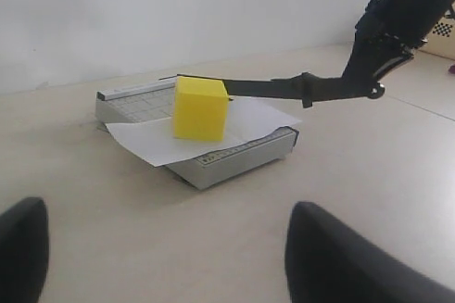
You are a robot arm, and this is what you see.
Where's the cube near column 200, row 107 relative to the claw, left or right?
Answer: right
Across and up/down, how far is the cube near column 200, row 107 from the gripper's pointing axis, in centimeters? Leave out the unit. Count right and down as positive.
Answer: 4.2, 9.4
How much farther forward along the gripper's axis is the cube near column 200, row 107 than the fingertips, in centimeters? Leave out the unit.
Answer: 40.6
